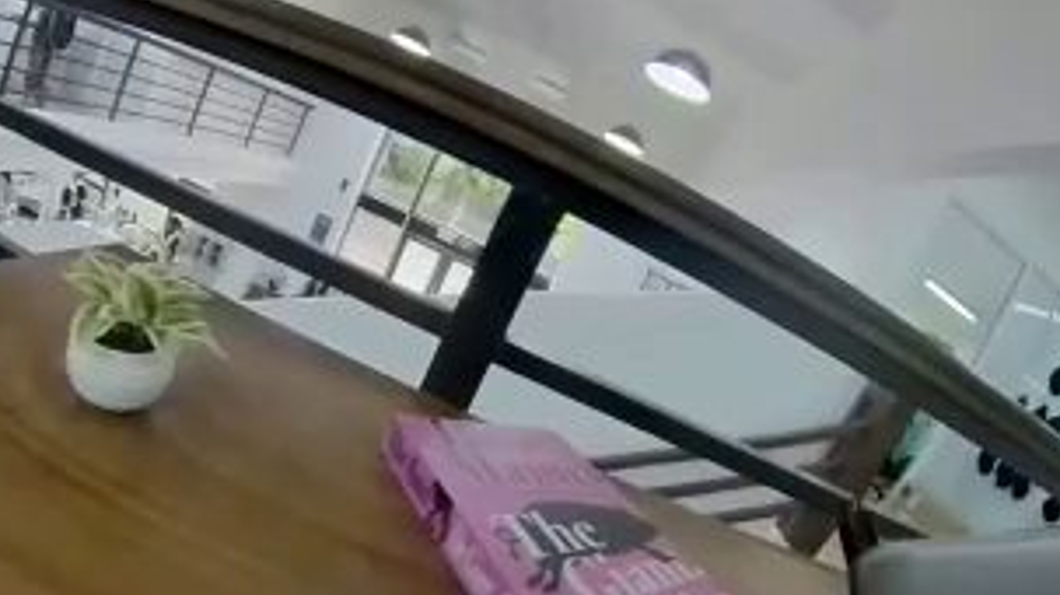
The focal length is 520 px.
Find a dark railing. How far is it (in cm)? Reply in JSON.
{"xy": [557, 173], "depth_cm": 49.4}
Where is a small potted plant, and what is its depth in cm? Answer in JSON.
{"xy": [138, 316], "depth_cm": 23.7}
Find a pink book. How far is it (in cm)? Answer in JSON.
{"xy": [536, 533], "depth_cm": 30.5}
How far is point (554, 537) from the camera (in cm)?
31.0
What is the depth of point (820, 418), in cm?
214.3
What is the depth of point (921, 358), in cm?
55.7
